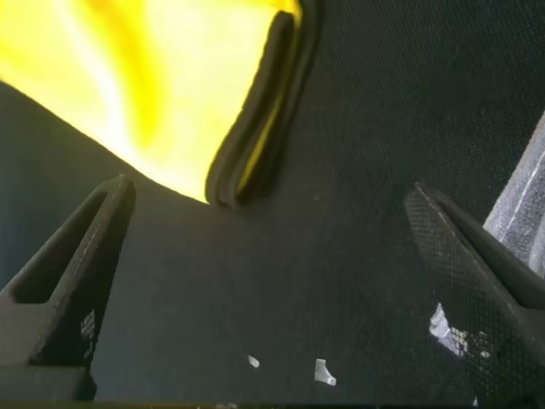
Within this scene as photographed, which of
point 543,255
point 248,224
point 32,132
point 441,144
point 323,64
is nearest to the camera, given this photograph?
point 543,255

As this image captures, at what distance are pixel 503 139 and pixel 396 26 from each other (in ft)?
0.256

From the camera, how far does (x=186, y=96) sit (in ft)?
0.819

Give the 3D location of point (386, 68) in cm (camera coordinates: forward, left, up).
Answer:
(20.1, -6.0, 7.2)

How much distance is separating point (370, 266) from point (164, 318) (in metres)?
0.161

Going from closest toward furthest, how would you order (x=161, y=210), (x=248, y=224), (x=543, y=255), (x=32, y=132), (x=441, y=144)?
(x=543, y=255), (x=441, y=144), (x=248, y=224), (x=161, y=210), (x=32, y=132)

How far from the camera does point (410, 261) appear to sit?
0.196 meters

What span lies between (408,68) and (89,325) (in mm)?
187

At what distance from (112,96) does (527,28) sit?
0.245 meters

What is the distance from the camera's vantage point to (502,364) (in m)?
0.081

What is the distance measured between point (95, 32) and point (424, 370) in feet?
0.985

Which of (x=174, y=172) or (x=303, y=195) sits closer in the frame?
(x=303, y=195)

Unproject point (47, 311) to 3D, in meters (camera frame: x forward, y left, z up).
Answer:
(0.070, 0.045, -0.021)

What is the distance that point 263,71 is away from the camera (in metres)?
0.222

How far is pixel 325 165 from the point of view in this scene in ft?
0.710

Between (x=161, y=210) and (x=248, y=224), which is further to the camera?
(x=161, y=210)

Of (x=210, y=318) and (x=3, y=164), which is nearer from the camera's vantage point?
(x=210, y=318)

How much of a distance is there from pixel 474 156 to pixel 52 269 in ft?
0.597

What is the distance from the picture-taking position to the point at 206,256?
0.839 ft

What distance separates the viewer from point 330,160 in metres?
0.215

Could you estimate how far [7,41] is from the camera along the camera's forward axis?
28.2cm

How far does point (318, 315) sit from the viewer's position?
0.716ft

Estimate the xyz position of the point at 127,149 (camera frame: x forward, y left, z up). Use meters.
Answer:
(0.265, 0.107, 0.041)
